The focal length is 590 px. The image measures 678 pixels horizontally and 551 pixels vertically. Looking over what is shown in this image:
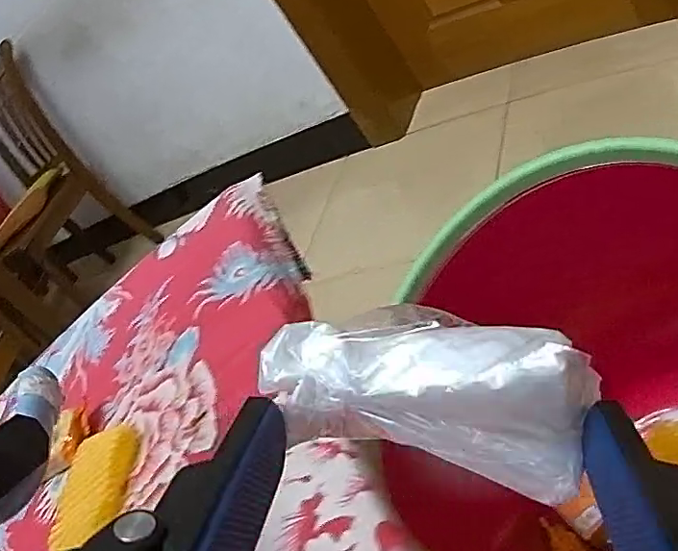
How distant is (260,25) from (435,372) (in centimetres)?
150.2

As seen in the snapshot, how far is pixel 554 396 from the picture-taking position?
0.348 ft

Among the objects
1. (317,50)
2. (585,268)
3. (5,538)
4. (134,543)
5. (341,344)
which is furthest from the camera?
(317,50)

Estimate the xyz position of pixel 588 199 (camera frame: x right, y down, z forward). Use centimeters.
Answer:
(14.0, -4.3, 31.2)

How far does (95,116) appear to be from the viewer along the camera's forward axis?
6.089 ft

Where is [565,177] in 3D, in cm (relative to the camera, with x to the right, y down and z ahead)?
(12.6, -5.5, 31.0)

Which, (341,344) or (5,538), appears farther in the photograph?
(5,538)

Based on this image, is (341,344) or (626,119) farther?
(626,119)

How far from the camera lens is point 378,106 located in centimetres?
152.8

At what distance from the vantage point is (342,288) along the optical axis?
51.39 inches

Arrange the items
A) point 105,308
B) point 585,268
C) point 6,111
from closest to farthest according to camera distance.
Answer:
point 585,268 → point 105,308 → point 6,111

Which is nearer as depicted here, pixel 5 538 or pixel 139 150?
pixel 5 538

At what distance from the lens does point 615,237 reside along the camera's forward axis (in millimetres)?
321

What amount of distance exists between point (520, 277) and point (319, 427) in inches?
9.95

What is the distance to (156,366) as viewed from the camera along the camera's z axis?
39.4 cm

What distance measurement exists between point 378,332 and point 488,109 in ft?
4.664

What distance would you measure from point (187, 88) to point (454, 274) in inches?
60.31

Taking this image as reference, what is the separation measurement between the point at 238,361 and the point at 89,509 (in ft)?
0.415

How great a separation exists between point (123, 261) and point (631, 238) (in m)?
2.120

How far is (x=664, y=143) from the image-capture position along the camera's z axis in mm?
263

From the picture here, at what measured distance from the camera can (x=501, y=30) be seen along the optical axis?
144.6 cm

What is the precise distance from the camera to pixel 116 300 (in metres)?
0.511

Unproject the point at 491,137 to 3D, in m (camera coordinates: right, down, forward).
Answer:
(0.358, -0.328, 1.343)
